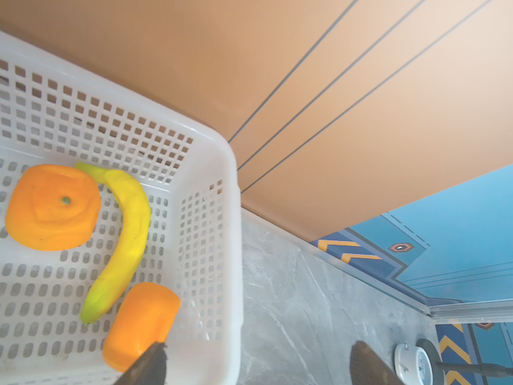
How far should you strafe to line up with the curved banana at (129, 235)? 13.4 centimeters left
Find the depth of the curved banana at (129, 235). ~26.0 centimeters
